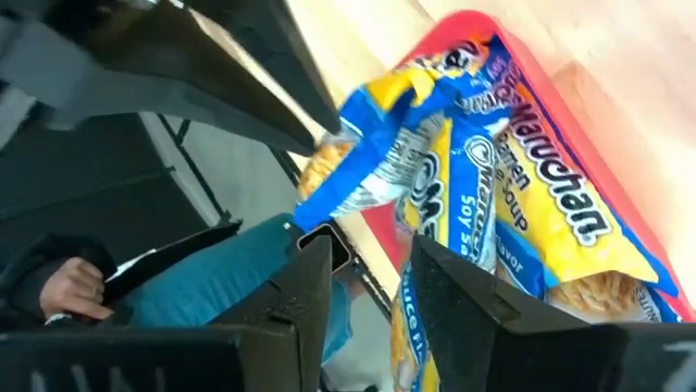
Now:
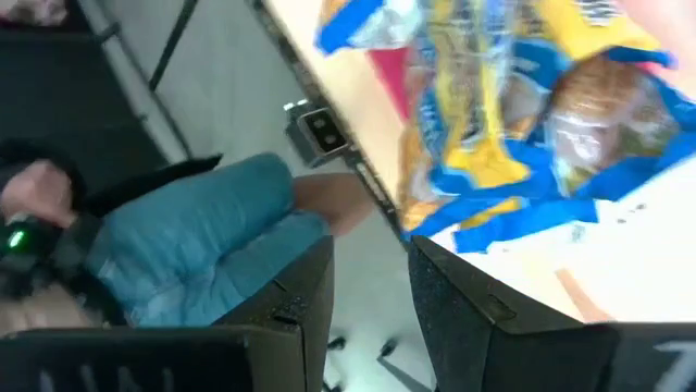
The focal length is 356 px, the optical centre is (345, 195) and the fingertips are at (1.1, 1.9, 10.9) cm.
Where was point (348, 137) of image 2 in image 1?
[349, 252]
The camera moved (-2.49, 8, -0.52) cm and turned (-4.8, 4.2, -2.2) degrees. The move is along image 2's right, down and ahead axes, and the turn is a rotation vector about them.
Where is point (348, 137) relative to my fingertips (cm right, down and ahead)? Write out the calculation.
In image 1: (349, 252)
Lens distortion: small
Corrected for the turn = (349, 252) rotated by (4.8, -4.2, 2.2) degrees = (321, 221)
Disparity in y = 221 - 137 = 84 px
Pixels from centre = 221 - 195 = 26 px
Depth = (focal length * move down - pixels from centre * move ahead) / disparity = (356 * 8 - 26 * (-0.52)) / 84 = (2848 - (-13.52)) / 84 = 2861.52 / 84 = 34.1 cm
Right of the camera = (x - centre x) * depth / focal length = (348 - 345) * 34.1 / 356 = 0.3 cm
Down from the camera = (y - centre y) * depth / focal length = (137 - 195) * 34.1 / 356 = -5.6 cm
Offset = (right, down, depth) - fingertips = (0.3, -5.6, 34.1) - (1.1, 1.9, 10.9) = (-0.8, -7.5, 23.2) cm
Between the fingers? no
